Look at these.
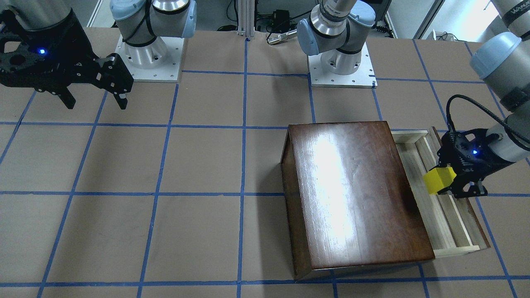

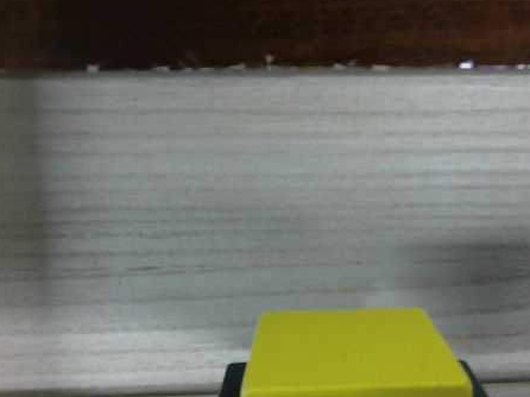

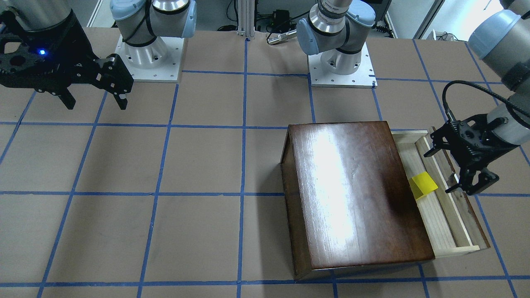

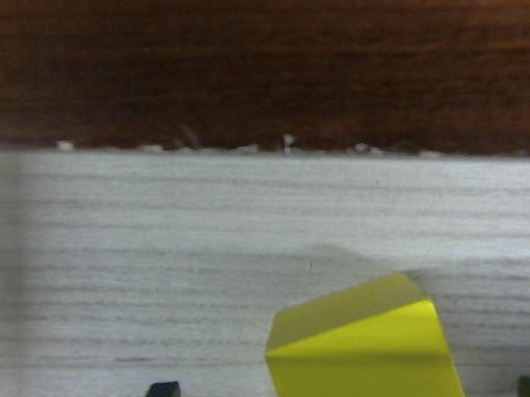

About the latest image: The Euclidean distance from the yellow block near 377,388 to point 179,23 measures 0.100 m.
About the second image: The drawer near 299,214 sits 0.169 m from the camera.
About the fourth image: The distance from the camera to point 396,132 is 0.095 m.
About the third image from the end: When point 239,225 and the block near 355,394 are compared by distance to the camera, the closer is the block near 355,394.
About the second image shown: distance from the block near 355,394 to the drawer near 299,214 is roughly 0.066 m
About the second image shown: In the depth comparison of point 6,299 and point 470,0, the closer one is point 470,0.
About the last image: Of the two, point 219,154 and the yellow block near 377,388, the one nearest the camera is point 219,154.
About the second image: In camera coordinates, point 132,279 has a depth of 0.176 m.
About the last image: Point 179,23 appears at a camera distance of 0.099 m.
